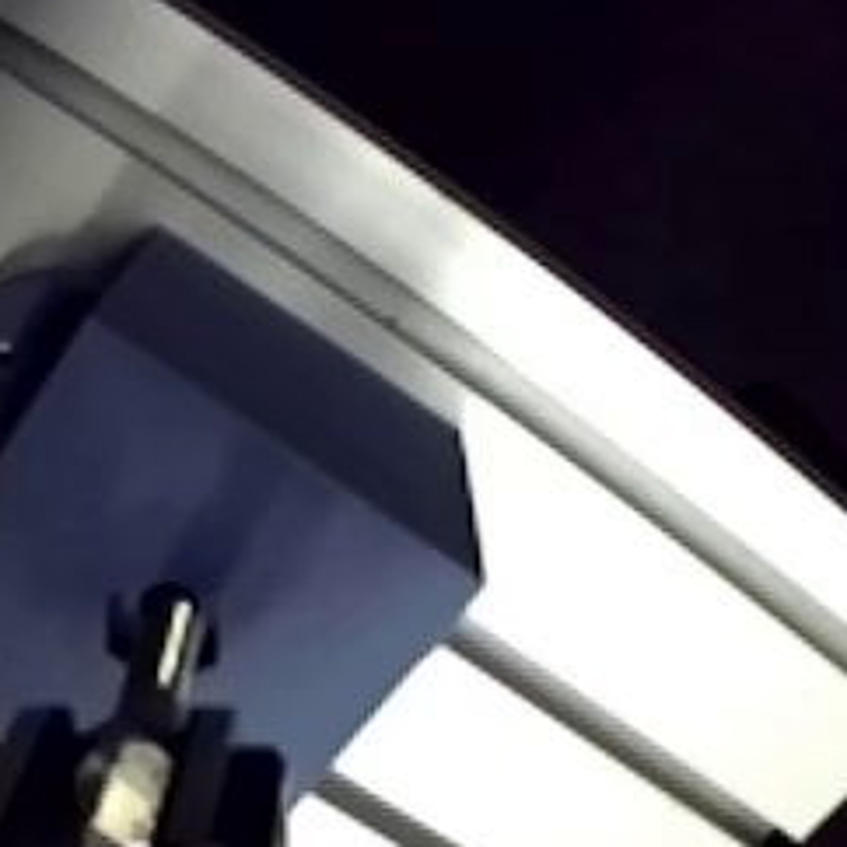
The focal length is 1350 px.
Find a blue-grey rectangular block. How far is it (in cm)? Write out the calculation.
Location: (222, 467)
Opposite edges: (7, 441), (394, 686)
Span in the image = sqrt((394 - 7)^2 + (686 - 441)^2) = 458 px
Actual span ≈ 7.3 cm
Depth = focal length * actual span / span in the image = 1350 * 7.3 / 458 = 21.5 cm
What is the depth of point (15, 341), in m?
0.252
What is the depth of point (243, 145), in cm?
24.4
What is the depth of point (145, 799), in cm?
17.2
